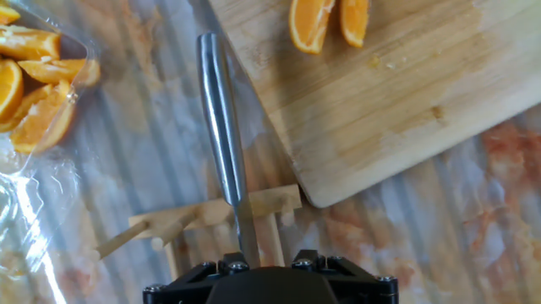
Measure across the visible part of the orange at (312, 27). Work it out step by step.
Physical size ≈ 3.1 cm
Endpoints: (290, 27), (326, 27)
Size in pixels = 326 - 290 = 36 px
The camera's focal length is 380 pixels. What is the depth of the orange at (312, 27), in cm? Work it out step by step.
Depth = focal length · physical size / size in pixels = 380 · 3.1 / 36 = 32.7 cm
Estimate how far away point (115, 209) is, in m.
0.36
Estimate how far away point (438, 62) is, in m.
0.33
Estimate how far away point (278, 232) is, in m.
0.36
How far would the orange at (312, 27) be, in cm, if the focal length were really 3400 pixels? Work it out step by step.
Depth = focal length · physical size / size in pixels = 3400 · 3.1 / 36 = 292.8 cm
